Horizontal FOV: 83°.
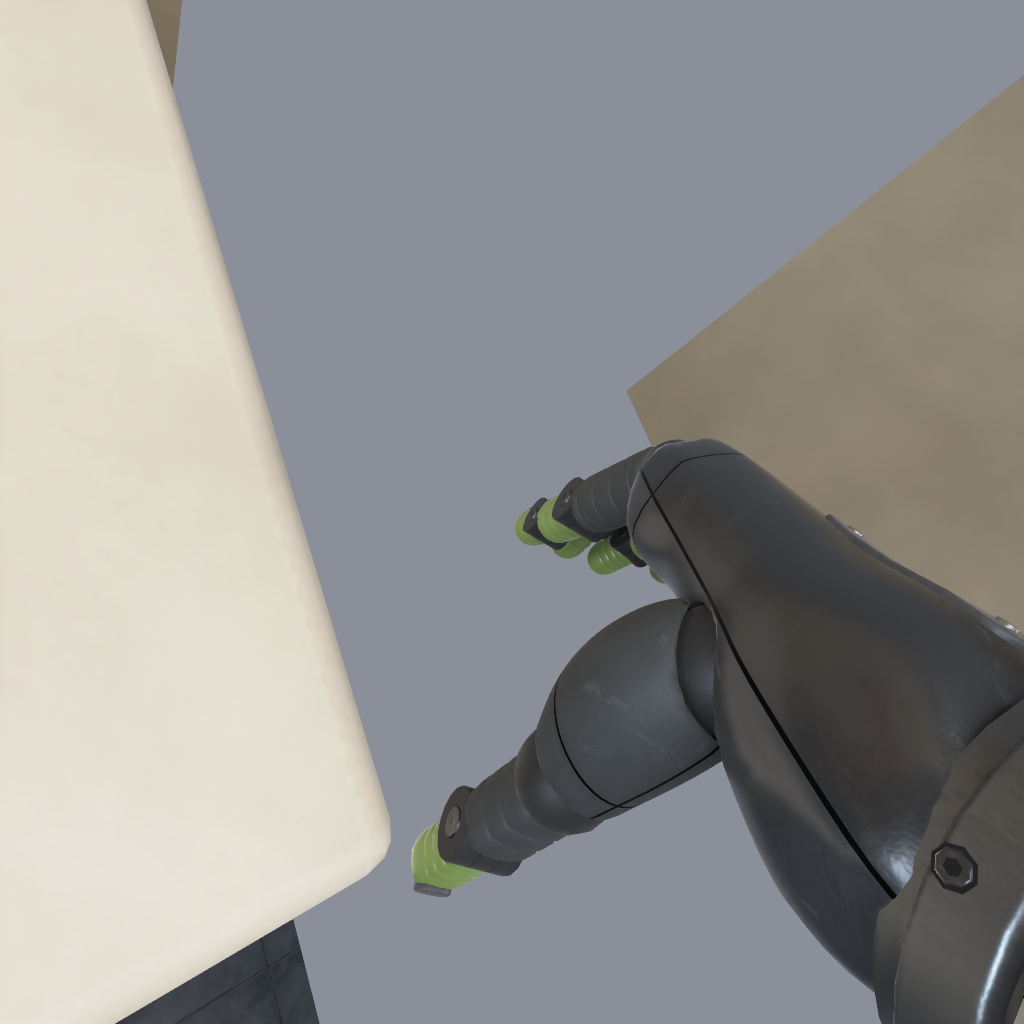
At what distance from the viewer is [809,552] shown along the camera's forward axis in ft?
0.295

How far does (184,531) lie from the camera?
208mm

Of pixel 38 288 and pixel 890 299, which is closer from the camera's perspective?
pixel 38 288

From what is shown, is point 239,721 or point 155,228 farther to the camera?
point 155,228

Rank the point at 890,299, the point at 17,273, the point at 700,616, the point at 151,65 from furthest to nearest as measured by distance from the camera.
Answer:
the point at 890,299 → the point at 151,65 → the point at 17,273 → the point at 700,616

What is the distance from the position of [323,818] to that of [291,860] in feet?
0.048

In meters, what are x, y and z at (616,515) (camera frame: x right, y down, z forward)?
(0.029, 0.001, 0.159)

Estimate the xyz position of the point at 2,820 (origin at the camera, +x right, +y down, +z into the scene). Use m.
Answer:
(-0.137, 0.083, 0.155)

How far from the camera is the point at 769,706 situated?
7.5 centimetres

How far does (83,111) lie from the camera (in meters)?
0.253

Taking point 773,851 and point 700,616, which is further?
point 700,616

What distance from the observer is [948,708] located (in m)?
0.064

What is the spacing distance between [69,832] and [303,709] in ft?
0.228

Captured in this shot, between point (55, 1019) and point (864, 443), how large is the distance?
5.590ft

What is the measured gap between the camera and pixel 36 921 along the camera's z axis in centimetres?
15.1

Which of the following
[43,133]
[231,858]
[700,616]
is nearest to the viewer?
[700,616]

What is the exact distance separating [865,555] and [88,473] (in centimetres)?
23.1

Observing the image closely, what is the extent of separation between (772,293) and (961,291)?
1.431 ft

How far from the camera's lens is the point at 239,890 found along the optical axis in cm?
17.6

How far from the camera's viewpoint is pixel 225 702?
194 millimetres

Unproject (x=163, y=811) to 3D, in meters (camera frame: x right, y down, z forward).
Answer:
(-0.106, 0.091, 0.174)

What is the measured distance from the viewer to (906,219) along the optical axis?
1339mm

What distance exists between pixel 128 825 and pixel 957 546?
5.458ft
